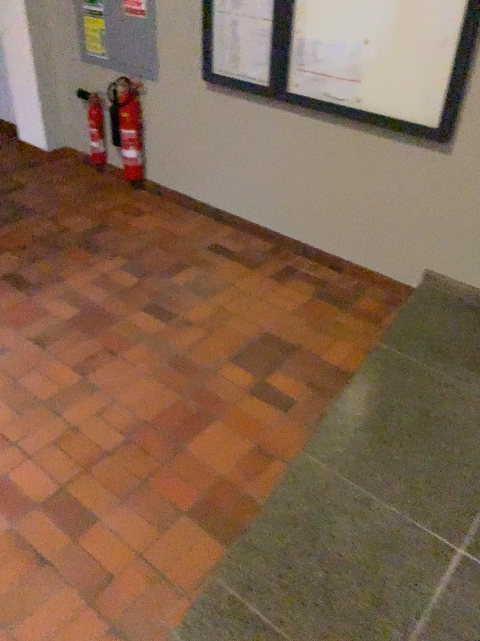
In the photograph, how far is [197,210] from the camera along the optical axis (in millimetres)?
3794

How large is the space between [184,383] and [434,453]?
1061 millimetres

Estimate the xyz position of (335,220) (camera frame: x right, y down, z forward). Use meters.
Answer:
(0.55, -0.57, 3.17)

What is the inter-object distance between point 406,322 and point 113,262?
1672 mm

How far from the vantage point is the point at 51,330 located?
2.71 metres

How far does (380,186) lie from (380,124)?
0.32 metres

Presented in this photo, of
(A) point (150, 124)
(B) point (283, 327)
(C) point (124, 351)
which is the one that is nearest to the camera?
(C) point (124, 351)

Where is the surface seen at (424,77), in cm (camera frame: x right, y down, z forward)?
(83, -109, 249)

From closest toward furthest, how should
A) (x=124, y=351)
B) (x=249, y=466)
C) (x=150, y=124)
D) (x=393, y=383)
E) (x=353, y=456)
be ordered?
(x=353, y=456)
(x=249, y=466)
(x=393, y=383)
(x=124, y=351)
(x=150, y=124)

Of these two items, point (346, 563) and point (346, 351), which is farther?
point (346, 351)

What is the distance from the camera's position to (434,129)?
8.40 ft

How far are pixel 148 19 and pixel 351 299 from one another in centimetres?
215

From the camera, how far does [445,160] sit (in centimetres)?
260

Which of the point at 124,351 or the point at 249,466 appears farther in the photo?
the point at 124,351

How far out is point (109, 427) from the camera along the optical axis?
2.23 meters

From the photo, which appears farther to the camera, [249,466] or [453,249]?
[453,249]

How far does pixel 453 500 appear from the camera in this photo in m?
1.81

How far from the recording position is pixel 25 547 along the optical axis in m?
1.81

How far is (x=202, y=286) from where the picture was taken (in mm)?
3061

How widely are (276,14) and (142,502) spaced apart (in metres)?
2.43

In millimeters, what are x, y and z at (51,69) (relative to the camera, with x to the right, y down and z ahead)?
(-1400, -1862, 4110)

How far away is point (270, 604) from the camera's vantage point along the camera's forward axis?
4.99ft

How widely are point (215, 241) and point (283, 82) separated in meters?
1.00
